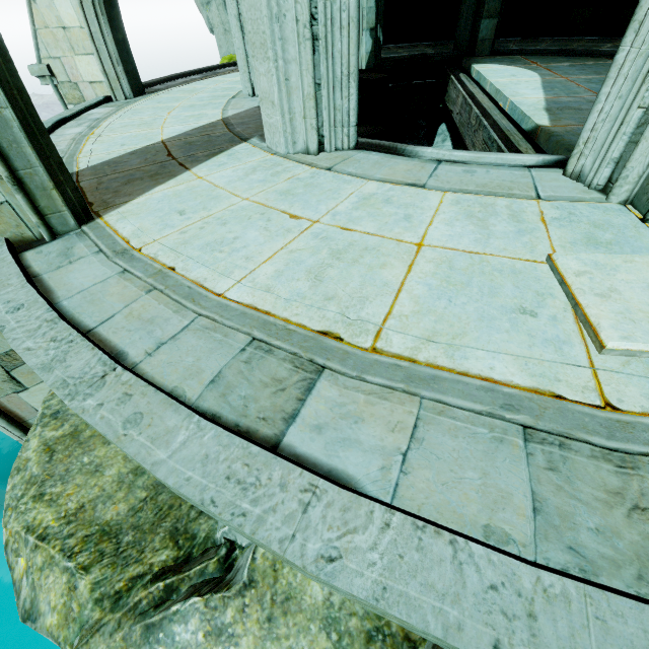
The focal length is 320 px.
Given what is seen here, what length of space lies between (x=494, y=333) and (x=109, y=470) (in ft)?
8.24

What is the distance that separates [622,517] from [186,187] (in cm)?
387

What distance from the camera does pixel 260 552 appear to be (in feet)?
5.13

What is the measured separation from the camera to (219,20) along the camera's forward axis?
11.5 meters

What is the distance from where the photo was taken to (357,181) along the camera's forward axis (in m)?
3.18

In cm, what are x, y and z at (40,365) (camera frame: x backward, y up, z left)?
(-158, -20, 138)

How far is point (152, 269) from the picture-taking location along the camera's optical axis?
2.29 meters

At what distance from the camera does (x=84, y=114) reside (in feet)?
20.0

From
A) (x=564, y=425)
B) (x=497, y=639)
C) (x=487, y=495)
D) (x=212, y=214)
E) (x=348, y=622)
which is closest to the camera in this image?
(x=497, y=639)

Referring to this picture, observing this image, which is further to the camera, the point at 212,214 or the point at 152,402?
the point at 212,214

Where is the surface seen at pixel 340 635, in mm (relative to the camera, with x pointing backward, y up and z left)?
(-1383, -1324, -67)

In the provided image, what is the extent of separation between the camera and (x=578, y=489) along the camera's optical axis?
115 cm

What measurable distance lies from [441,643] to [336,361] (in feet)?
3.40

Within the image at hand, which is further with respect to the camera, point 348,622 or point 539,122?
point 539,122

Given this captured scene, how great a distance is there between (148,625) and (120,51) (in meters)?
9.03

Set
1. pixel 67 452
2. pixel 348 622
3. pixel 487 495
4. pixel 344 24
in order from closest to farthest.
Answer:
1. pixel 487 495
2. pixel 348 622
3. pixel 67 452
4. pixel 344 24

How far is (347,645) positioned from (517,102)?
6872 mm

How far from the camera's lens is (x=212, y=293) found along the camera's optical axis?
2055 millimetres

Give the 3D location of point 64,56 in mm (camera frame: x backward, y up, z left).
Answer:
(-6504, 5376, 5213)

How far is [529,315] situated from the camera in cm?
176

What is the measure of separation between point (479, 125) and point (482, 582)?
645cm

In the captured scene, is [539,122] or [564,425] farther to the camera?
[539,122]

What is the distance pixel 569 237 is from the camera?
89.5 inches
